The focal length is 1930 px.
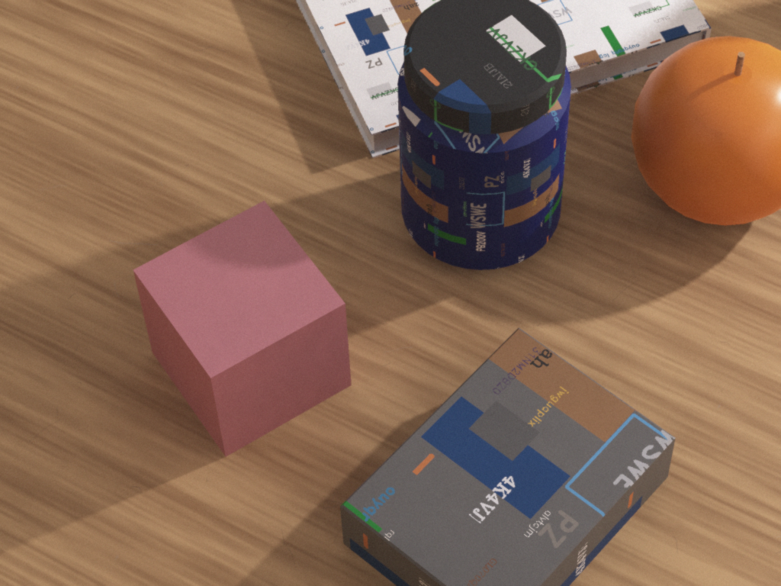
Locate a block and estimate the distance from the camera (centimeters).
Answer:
(245, 326), 64.3 centimeters

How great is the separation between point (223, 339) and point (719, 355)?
0.597ft

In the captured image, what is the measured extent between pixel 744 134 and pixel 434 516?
17.5 centimetres

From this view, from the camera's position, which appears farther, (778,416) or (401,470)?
(778,416)

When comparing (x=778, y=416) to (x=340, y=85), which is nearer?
(x=778, y=416)

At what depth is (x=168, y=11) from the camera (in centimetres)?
79.4

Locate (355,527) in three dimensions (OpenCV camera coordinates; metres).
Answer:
(-0.011, 0.077, 0.635)

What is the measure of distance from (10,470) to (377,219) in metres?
0.167

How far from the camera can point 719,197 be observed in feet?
2.260

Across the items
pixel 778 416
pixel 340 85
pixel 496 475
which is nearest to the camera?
pixel 496 475

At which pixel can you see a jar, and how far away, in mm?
[483, 130], 648 mm

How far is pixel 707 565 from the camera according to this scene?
0.648 metres

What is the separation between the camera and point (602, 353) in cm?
69.6

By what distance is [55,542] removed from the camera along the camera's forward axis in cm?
65.8

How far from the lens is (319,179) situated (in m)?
0.743

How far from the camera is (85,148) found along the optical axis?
0.755 metres

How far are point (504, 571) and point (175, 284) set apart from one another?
0.147 meters

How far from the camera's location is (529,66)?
64.9 cm

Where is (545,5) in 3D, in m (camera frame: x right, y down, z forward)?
(0.062, -0.115, 0.771)
